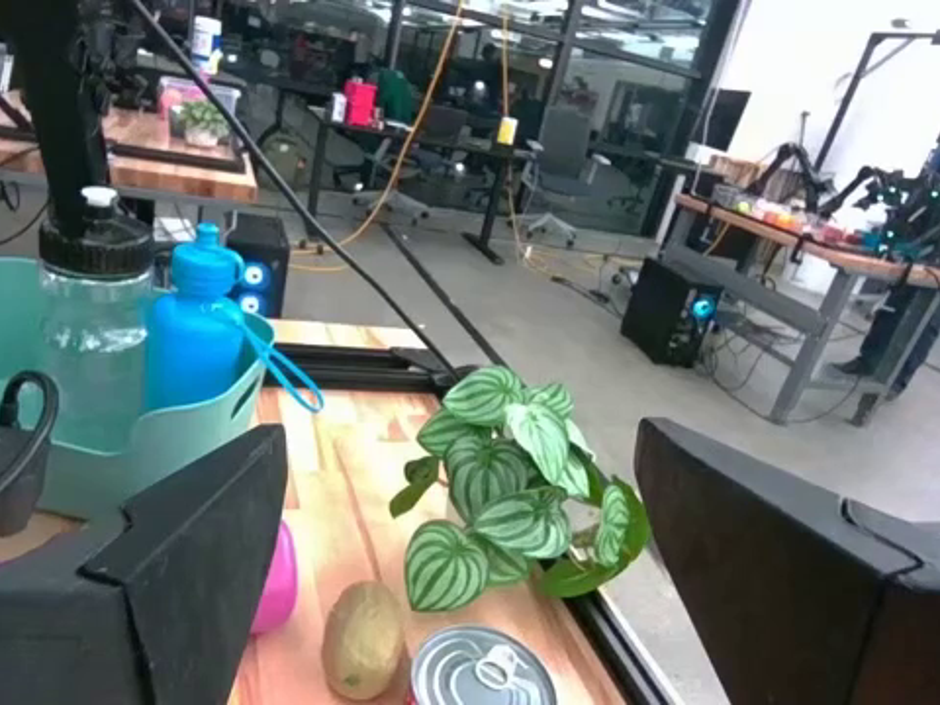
Q1. Check this for me: is the cap near column 208, row 265 wider than 7cm?
A1. No

Q2. Looking through the camera, how would the blue bottle near column 194, row 331 have to move, left/right, up/down and forward/back, to end up at the cap near column 208, row 265? I need it in centimetres. Use signs: + is right and down and forward.
A2. [+1.3, -4.7, -0.8]

